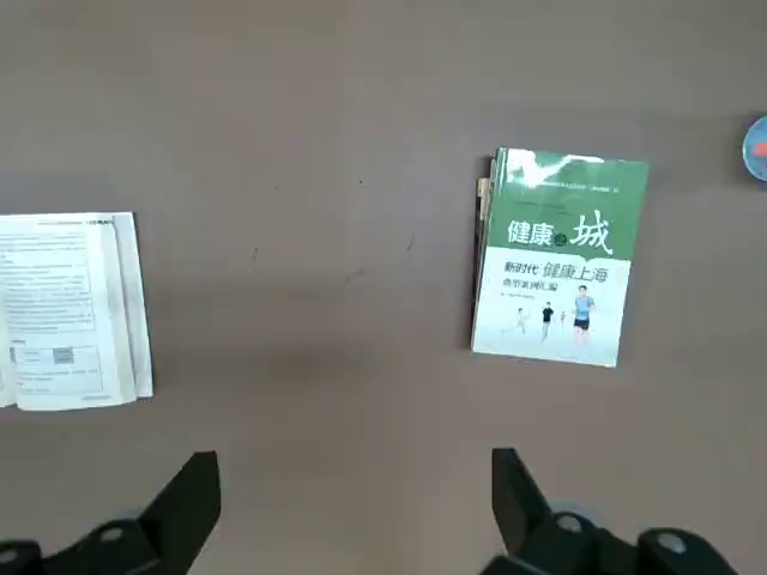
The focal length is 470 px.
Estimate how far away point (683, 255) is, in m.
0.573
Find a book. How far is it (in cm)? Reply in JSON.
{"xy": [566, 210], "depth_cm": 52.9}
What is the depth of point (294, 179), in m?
0.566
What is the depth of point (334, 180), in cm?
56.5
